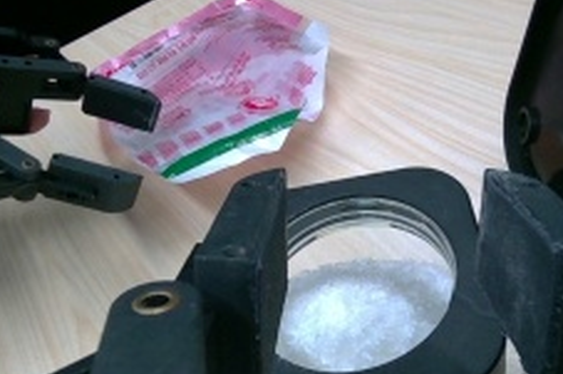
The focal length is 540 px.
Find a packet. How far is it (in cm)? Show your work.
Location: (231, 65)
Edges: (120, 145), (326, 30)
Apparent span = √((326 − 120)² + (145 − 30)²) = 236 px
Physical span ≈ 14.6 cm
Depth = focal length × physical span / apparent span = 540 × 14.6 / 236 = 33.4 cm
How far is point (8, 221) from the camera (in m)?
0.33
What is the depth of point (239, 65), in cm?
34.0
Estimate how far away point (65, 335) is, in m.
0.26
